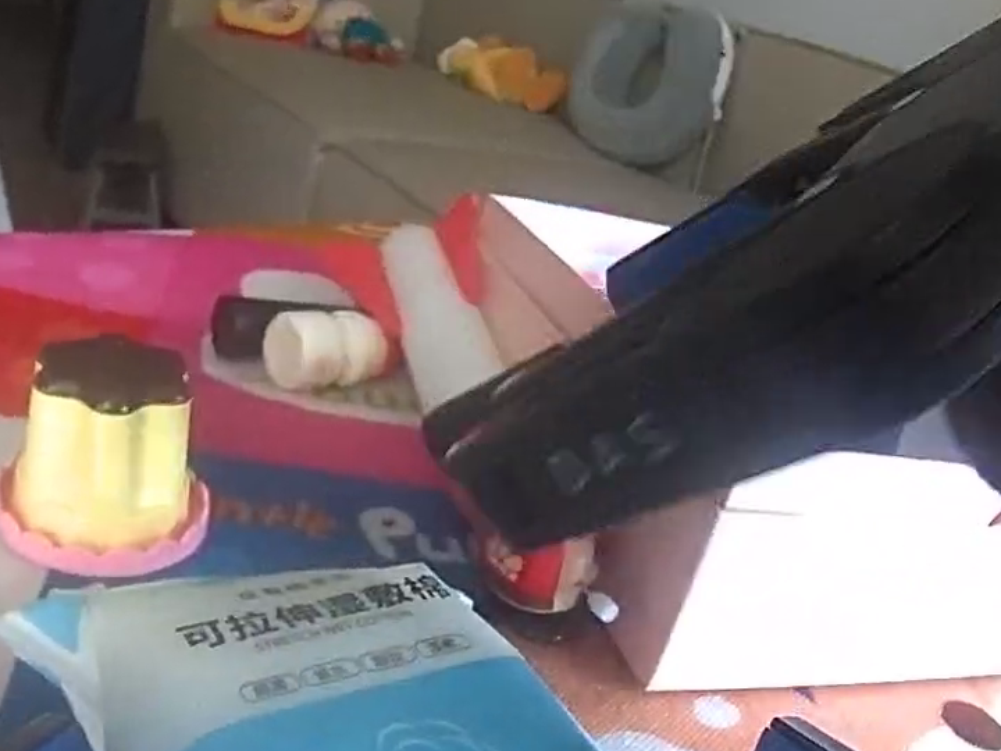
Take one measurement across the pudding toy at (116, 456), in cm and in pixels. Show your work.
True size: about 4.1 cm
Edge pixels: (18, 456), (188, 456)
Apparent size = 188 - 18 = 170 px
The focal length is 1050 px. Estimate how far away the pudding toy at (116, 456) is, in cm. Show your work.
Depth = focal length * true size / apparent size = 1050 * 4.1 / 170 = 25.3 cm
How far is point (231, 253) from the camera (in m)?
0.46
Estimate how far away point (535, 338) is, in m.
0.32
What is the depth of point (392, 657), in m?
0.16
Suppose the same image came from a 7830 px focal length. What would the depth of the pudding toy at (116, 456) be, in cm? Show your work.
Depth = focal length * true size / apparent size = 7830 * 4.1 / 170 = 188.8 cm
